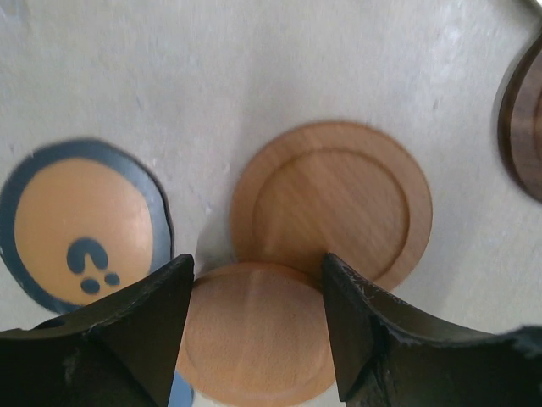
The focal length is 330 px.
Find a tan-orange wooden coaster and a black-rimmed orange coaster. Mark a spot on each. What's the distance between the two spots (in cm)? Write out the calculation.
Tan-orange wooden coaster: pixel (335, 186), depth ≈ 14.5 cm
Black-rimmed orange coaster: pixel (85, 231), depth ≈ 15.4 cm
Offset in the image plane ≈ 11.8 cm
Depth offset = 15.4 − 14.5 = 0.9 cm
Total distance = √(offset in the image plane² + depth offset²) = √(11.8² + 0.9²) = 11.8 cm
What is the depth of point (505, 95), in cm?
13.5
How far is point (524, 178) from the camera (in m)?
0.141
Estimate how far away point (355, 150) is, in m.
0.140
